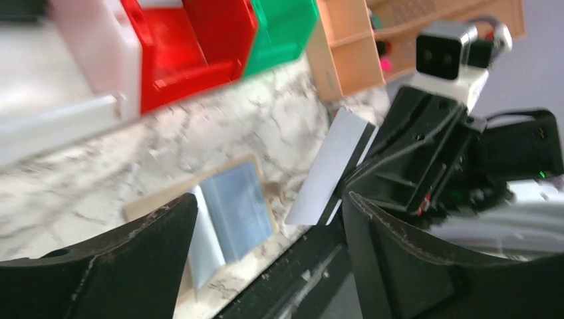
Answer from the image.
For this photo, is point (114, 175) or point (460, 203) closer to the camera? point (114, 175)
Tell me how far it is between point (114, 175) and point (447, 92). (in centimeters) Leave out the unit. 29.2
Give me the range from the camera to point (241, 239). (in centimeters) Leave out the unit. 31.3
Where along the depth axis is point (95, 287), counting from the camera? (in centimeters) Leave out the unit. 6.6
